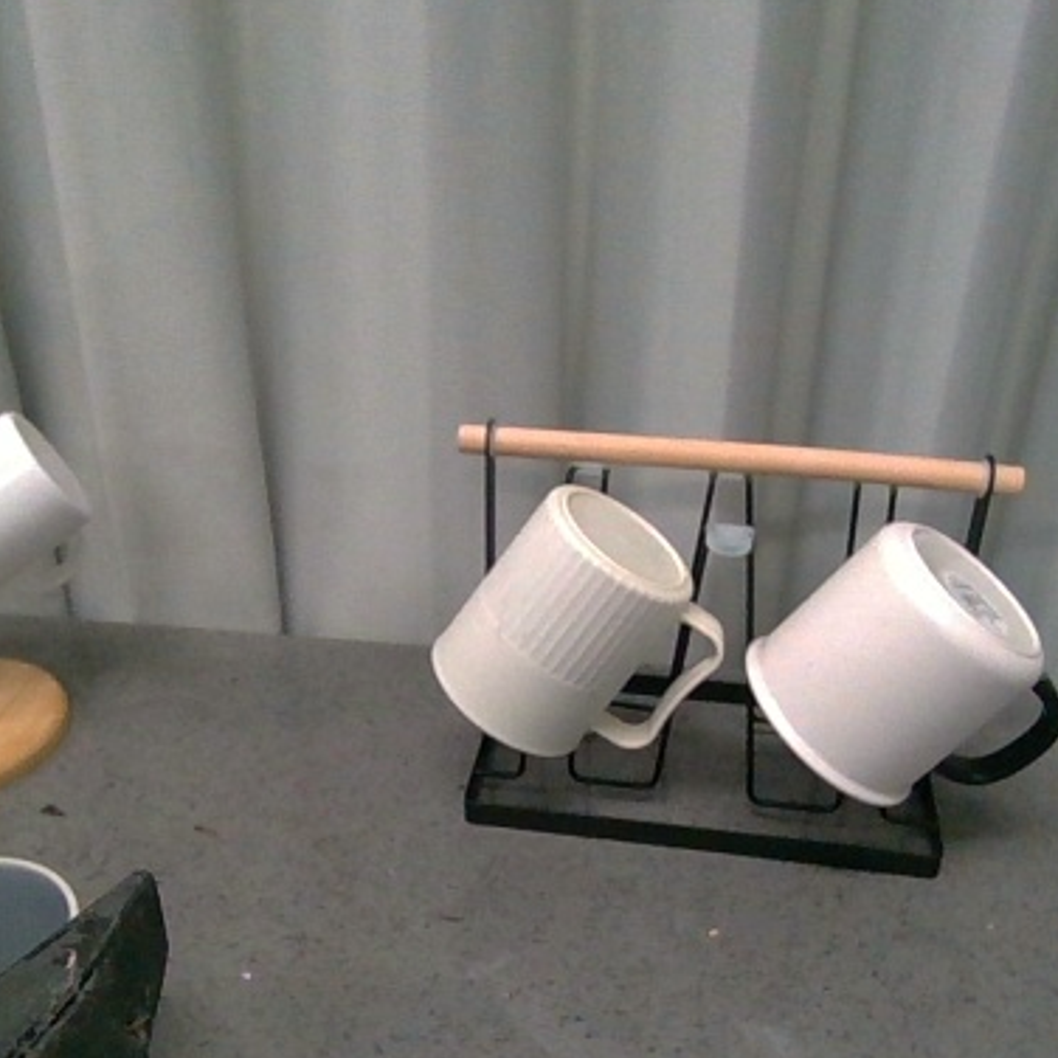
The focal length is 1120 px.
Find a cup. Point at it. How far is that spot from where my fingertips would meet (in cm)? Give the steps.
Where the fingertips would meet: pixel (599, 901), depth ≈ 10.0 cm
Cup: pixel (586, 592), depth ≈ 45.5 cm
Ahead = object depth - fingertip depth = 45.5 - 10.0 = 35.5 cm
Right of the fingertips ≈ 2.3 cm
Down from the fingertips ≈ -4.6 cm
Total distance = √(ahead² + right² + down²) = √(35.5² + 2.3² + (-4.6)²) = 35.9 cm
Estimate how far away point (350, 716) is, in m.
0.623
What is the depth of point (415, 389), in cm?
60.1
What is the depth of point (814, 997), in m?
0.451
